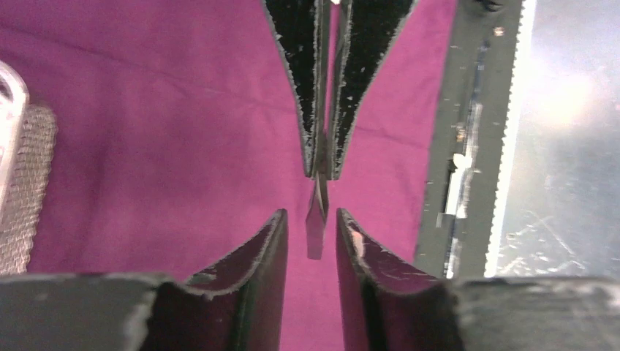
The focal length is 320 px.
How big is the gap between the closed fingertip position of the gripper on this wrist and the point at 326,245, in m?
0.169

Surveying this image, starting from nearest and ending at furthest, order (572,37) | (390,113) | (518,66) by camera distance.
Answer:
(390,113), (518,66), (572,37)

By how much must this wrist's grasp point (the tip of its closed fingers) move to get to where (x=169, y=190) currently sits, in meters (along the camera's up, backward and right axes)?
(0.007, -0.121, -0.123)

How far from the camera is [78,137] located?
250mm

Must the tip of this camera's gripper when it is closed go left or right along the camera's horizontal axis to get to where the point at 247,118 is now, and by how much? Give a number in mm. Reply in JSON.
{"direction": "left", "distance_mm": 60}

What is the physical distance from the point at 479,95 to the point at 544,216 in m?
0.179

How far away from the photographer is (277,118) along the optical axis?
0.974 feet

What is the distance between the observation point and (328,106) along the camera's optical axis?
0.332ft

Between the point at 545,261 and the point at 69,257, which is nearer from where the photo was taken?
the point at 69,257

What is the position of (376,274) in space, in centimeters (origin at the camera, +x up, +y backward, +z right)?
(-2.3, -7.5, 1.5)

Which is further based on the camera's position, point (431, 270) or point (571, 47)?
point (571, 47)

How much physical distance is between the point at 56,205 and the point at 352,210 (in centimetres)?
25.2

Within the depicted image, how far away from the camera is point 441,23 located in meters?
0.351

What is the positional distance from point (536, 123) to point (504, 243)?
15.7cm

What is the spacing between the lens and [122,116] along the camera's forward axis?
259 mm

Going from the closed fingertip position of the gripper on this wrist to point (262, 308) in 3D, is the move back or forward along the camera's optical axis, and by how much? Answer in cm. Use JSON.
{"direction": "back", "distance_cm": 7.8}

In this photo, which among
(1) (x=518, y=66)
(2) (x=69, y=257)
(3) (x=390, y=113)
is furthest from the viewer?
(1) (x=518, y=66)

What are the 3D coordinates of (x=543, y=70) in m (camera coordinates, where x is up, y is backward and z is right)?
(0.135, -0.398, 0.291)

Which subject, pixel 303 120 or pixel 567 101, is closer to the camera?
pixel 303 120

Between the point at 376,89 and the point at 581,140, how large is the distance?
12.11 inches

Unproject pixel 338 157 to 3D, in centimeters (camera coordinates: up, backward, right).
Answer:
(0.7, -11.4, 0.8)

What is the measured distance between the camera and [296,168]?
11.91 inches

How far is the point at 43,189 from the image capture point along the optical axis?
23.9cm

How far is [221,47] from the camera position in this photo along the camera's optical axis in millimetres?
282

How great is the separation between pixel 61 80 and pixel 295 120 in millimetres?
191

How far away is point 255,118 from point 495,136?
28.2cm

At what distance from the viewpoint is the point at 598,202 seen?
0.426m
